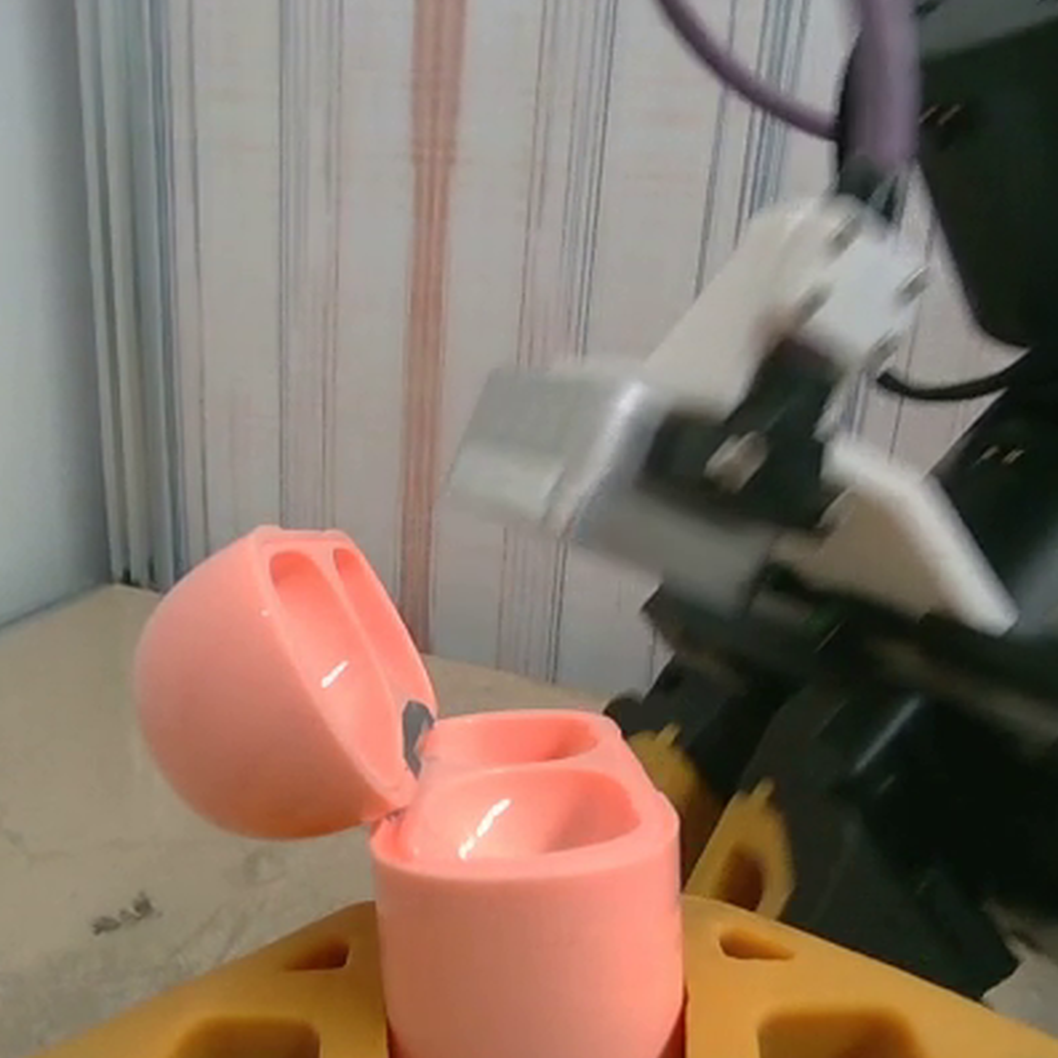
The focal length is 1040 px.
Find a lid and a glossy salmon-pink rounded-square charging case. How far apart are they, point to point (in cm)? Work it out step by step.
Lid: at (283, 688), depth ≈ 6.7 cm
Glossy salmon-pink rounded-square charging case: at (521, 827), depth ≈ 7.3 cm
Gap in the image plane ≈ 1.8 cm
Depth gap = 7.3 − 6.7 = 0.6 cm
Total distance = √(gap in the image plane² + depth gap²) = √(1.8² + 0.6²) = 1.9 cm
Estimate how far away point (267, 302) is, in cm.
78.6
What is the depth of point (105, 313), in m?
0.82
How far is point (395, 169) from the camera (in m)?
0.72
